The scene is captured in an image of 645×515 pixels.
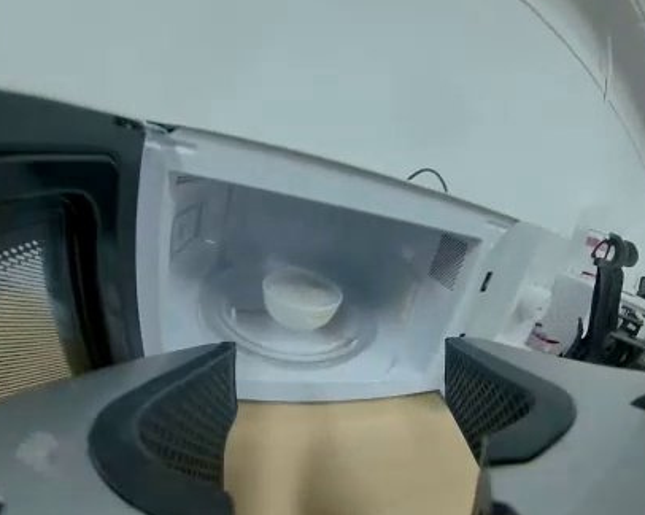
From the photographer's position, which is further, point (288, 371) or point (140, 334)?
point (288, 371)

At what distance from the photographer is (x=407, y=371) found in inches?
9.74

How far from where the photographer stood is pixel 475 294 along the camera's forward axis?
216 millimetres

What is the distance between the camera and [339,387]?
0.23 metres

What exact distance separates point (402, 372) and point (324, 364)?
0.09 meters

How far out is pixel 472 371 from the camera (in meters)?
0.07

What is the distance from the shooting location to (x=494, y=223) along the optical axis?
18.8cm

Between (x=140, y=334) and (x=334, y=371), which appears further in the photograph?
(x=334, y=371)

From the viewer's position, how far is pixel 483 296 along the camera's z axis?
0.22m

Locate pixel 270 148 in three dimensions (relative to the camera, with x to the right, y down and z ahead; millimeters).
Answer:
(-33, -67, 138)

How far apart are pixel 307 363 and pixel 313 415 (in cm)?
5.6

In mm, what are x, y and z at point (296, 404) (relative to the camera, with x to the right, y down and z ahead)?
(-28, 151, 231)

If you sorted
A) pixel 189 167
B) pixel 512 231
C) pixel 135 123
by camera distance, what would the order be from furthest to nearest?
pixel 512 231
pixel 189 167
pixel 135 123

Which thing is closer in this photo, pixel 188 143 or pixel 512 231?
pixel 188 143

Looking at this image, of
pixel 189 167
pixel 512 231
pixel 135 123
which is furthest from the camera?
pixel 512 231

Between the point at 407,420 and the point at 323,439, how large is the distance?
0.313 ft

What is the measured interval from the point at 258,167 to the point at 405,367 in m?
0.25

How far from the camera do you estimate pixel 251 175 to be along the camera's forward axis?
14.4 centimetres

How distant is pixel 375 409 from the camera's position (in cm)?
24.1

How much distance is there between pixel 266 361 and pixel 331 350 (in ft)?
0.23

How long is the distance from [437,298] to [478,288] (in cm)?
5.1

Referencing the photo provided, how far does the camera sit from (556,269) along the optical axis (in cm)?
19.1

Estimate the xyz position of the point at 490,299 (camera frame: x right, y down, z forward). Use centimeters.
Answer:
(17.3, 4.9, 21.8)
